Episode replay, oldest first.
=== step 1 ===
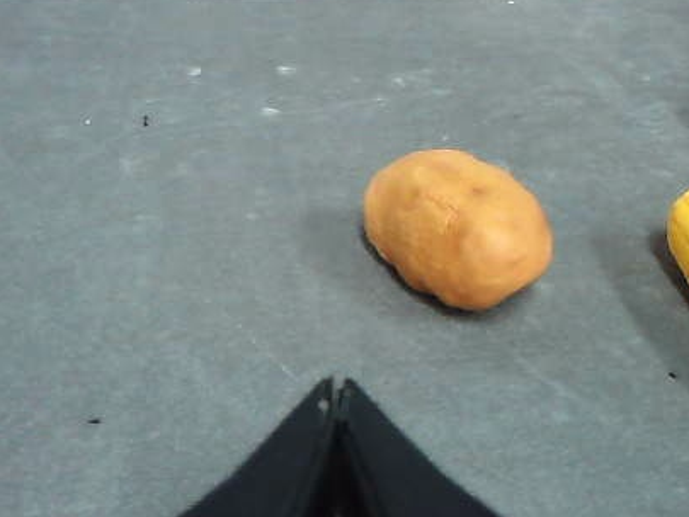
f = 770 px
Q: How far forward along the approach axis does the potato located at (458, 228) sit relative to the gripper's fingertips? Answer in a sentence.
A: Only counting the approach direction, the potato located at (458, 228) is forward of the fingertip plane by 16.9 centimeters.
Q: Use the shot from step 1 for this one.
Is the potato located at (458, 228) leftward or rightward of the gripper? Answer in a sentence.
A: In the photo, the potato located at (458, 228) is found to the right of the gripper.
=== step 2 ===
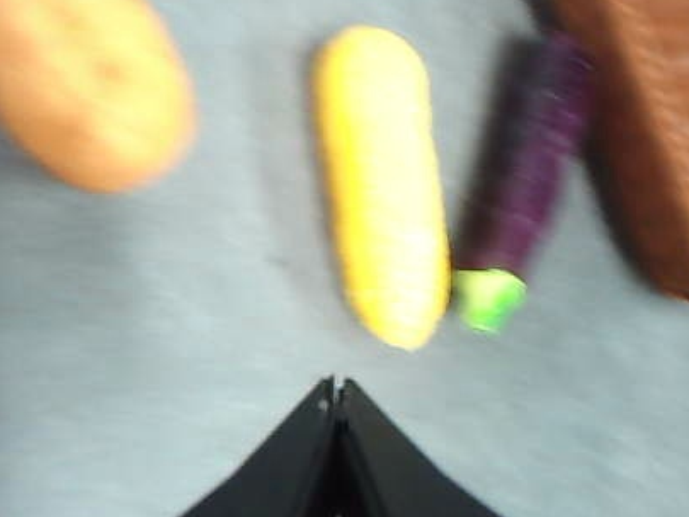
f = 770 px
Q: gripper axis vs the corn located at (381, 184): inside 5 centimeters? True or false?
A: true
